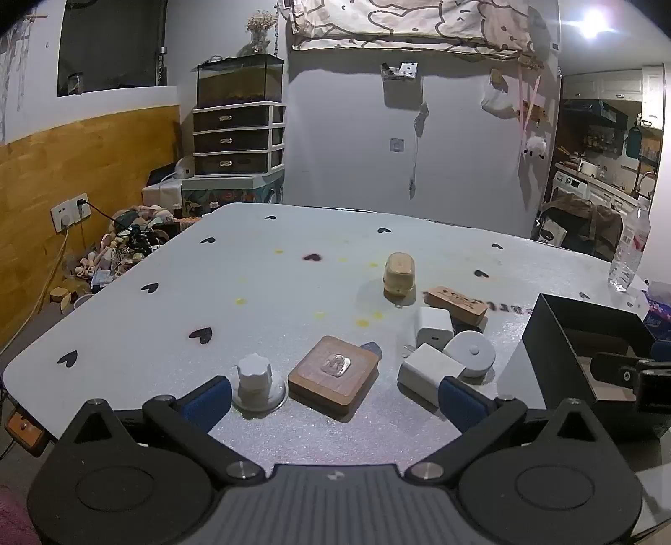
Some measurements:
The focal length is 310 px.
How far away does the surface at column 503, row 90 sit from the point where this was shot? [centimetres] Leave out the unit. 86.6
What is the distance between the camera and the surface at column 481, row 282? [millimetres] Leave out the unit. 470
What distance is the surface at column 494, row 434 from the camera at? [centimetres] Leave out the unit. 7.0
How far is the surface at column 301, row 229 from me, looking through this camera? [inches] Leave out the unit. 24.1
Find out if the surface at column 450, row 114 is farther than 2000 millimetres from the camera No.
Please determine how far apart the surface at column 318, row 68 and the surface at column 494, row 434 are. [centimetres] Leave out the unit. 133.7
